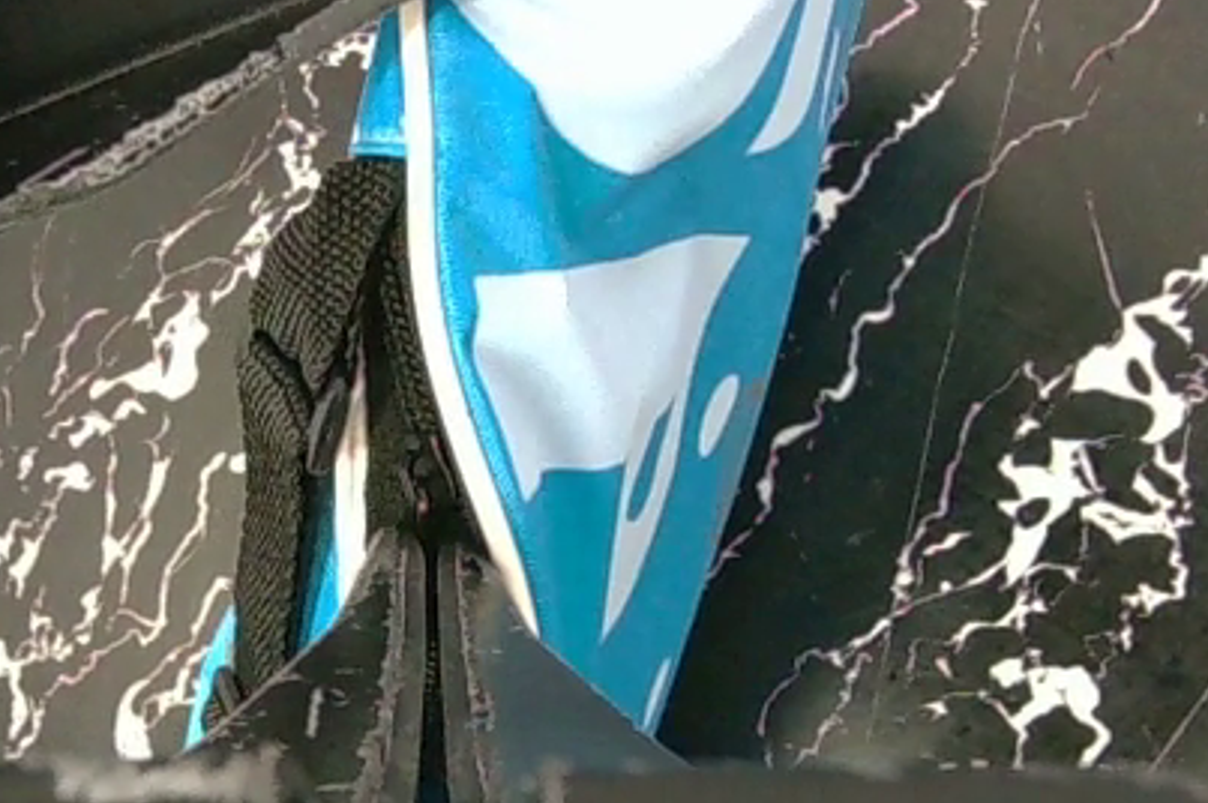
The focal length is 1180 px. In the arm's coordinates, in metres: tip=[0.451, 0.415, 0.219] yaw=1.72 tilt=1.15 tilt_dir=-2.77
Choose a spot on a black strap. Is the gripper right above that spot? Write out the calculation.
Black strap: at (304, 343)
Where the gripper would land: (765, 630)
Error right in the image ≈ -0.004 m
Error up in the image ≈ 0.024 m
Image right, in the arm's axes = (cos(yaw), sin(yaw)) = (cos(1.72), sin(1.72)) = (-0.149, 0.989)
Image up, in the arm's axes = (-sin(yaw), cos(yaw)) = (-0.989, -0.149)
Move = error right × image right + error up × image up = -0.004 × (-0.149, 0.989) + 0.024 × (-0.989, -0.149) = (-0.023, -0.008) m
Target = tip + move = (0.451, 0.415) + (-0.023, -0.008) = (0.428, 0.407) m
Length of the move = √((-0.023)² + (-0.008)²) = 0.024 m
Lined up (within 0.02 m)? 0.024 ≥ 0.02, so no
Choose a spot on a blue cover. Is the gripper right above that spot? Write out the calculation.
Blue cover: at (604, 109)
Where the gripper would land: (765, 630)
Error right in the image ≈ 0.028 m, after correcting for the viewing angle (in raw pixels, the point is left of the landing spot)
Error up in the image ≈ 0.051 m
Image right, in the arm's axes = (cos(yaw), sin(yaw)) = (cos(1.72), sin(1.72)) = (-0.149, 0.989)
Image up, in the arm's axes = (-sin(yaw), cos(yaw)) = (-0.989, -0.149)
Move = error right × image right + error up × image up = 0.028 × (-0.149, 0.989) + 0.051 × (-0.989, -0.149) = (-0.055, 0.020) m
Target = tip + move = (0.451, 0.415) + (-0.055, 0.020) = (0.396, 0.435) m
Length of the move = √((-0.055)² + 0.020²) = 0.059 m
Lined up (within 0.02 m)? 0.059 ≥ 0.02, so no
